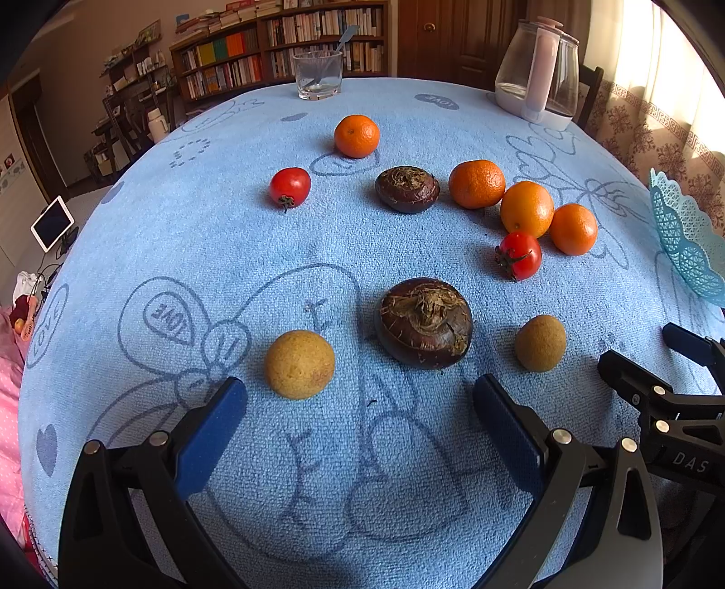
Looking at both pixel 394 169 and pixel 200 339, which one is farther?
pixel 394 169

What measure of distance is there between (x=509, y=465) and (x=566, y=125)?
1.719 ft

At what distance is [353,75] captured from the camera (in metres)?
1.37

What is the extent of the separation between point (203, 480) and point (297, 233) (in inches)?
5.50

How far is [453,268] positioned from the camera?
0.15 meters

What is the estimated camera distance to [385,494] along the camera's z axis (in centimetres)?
8.4

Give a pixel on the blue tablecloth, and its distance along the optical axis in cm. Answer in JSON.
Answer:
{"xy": [226, 236], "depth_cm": 16.4}

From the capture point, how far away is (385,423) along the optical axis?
0.10 m

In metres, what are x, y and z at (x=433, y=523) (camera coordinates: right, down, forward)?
(0.027, 0.083, 0.075)

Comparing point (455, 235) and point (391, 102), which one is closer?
point (455, 235)

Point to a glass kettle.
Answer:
[538,73]

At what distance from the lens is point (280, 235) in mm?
163

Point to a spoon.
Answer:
(348, 35)

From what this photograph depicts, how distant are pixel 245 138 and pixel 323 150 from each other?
102mm

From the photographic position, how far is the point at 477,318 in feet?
0.42

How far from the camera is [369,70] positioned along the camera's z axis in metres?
1.33

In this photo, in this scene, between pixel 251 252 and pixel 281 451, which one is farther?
pixel 251 252

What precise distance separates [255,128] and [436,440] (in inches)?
13.47

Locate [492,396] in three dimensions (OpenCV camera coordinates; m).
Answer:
(0.049, 0.036, 0.090)

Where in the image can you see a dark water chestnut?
[423,323]

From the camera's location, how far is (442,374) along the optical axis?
113 mm
